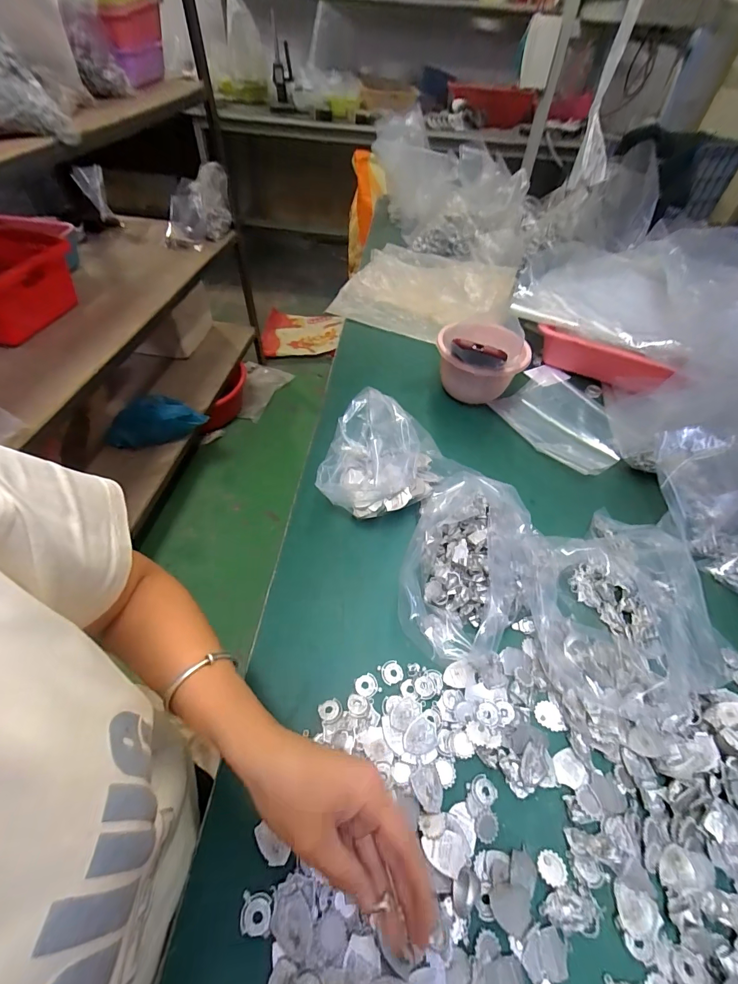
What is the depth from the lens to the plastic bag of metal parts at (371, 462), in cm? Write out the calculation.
Opposite edges: (400, 406), (332, 504)
Physical size across the view ≈ 15.2 cm
Size in the image = sqrt((400 - 332)^2 + (504 - 406)^2) = 119 px
Focal length ≈ 390 px
Distance from the camera = focal length * physical size / size in the image = 390 * 15.2 / 119 = 49.8 cm
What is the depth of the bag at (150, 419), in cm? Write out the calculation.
Opposite edges: (106, 435), (207, 417)
Physical size across the view ≈ 32.8 cm
Size in the image = sqrt((207 - 106)^2 + (435 - 417)^2) = 103 px
Distance from the camera = focal length * physical size / size in the image = 390 * 32.8 / 103 = 124.2 cm
